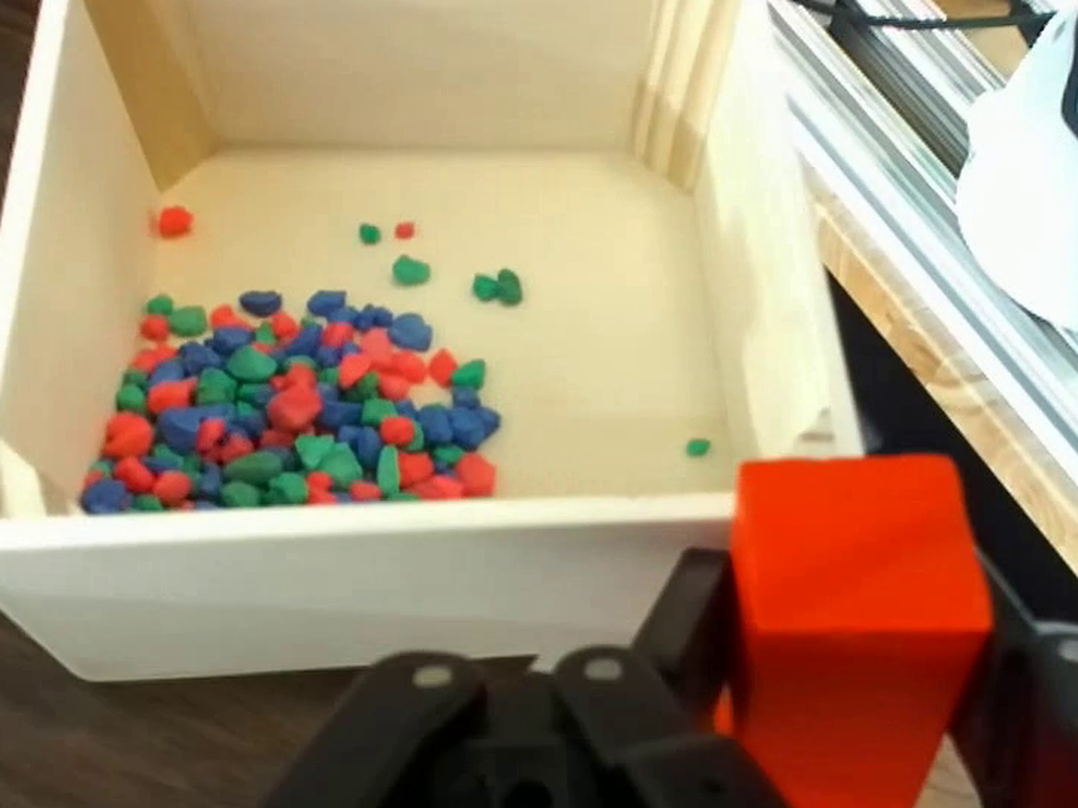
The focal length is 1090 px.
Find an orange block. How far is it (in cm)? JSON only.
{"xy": [856, 564], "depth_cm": 14.6}
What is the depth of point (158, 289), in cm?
23.9
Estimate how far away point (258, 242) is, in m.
0.248
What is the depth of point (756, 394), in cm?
21.3
